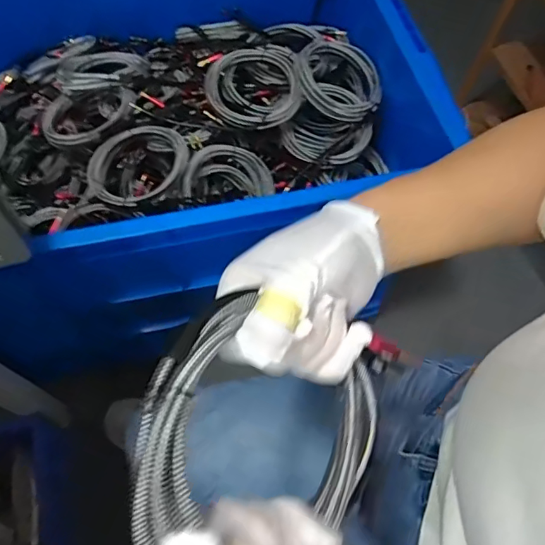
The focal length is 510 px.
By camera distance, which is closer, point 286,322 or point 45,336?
point 286,322

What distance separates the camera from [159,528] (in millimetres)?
214

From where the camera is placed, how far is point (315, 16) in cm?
101.2

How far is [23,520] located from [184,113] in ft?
2.300

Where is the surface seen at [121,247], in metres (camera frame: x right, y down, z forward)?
(-0.188, -0.032, 0.610)

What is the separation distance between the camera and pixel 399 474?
0.402m

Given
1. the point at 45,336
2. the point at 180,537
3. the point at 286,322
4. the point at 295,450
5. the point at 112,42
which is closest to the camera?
the point at 180,537

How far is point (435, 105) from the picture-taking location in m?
0.717

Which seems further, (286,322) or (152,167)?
(152,167)

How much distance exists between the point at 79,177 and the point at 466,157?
62.4 centimetres

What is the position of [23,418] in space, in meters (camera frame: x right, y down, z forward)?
(-0.443, 0.259, 0.870)

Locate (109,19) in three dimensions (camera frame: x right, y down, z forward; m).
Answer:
(-0.330, -0.508, 0.971)

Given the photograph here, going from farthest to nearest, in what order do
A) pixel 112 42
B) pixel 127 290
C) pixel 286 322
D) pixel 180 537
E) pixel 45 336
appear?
pixel 112 42 → pixel 45 336 → pixel 127 290 → pixel 286 322 → pixel 180 537

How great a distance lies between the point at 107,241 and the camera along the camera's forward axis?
0.589m

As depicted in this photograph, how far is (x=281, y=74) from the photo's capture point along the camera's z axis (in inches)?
32.58

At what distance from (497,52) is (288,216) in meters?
0.864

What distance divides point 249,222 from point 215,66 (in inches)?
13.55

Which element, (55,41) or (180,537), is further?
(55,41)

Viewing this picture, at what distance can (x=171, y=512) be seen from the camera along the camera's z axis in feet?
0.714

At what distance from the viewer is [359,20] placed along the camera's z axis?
842 millimetres

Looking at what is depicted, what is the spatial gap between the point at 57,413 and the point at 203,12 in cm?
83.8

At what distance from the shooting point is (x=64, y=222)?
0.704 m
